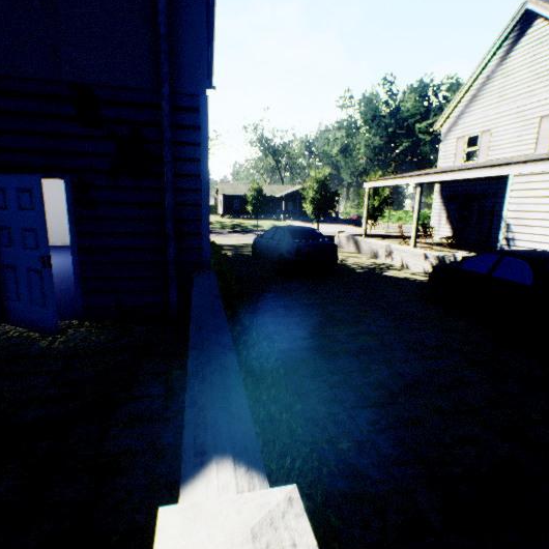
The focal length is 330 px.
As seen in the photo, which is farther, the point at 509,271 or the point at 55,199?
the point at 55,199

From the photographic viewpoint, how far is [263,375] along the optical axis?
3.36 m

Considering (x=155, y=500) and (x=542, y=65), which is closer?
(x=155, y=500)

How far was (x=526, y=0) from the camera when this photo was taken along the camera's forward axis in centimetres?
1480

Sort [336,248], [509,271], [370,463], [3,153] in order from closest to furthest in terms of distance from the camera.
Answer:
[370,463], [3,153], [509,271], [336,248]

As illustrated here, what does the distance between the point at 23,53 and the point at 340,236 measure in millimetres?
17380

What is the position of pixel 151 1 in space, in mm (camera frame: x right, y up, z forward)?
(-1710, 3804, 4657)

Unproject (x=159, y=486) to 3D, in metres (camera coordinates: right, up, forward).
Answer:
(-0.79, -1.46, 2.28)

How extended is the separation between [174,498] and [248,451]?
3.57 ft

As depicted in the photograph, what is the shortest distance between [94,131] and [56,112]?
516mm

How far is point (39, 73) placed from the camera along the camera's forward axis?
455 centimetres

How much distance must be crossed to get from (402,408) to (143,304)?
164 inches

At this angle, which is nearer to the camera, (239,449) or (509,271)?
(239,449)

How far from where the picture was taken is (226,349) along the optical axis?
8.40ft

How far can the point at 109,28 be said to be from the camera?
182 inches

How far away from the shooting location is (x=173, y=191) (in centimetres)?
522

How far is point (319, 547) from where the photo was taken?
1899 mm

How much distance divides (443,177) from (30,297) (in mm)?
14431

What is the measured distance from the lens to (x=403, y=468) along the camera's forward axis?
3.13 metres

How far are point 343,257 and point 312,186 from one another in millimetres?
18846

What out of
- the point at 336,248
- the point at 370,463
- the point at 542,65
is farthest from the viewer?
the point at 542,65

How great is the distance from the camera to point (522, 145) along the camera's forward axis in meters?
15.6

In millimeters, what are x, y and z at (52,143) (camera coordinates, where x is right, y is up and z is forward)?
(-3154, 1859, 4740)
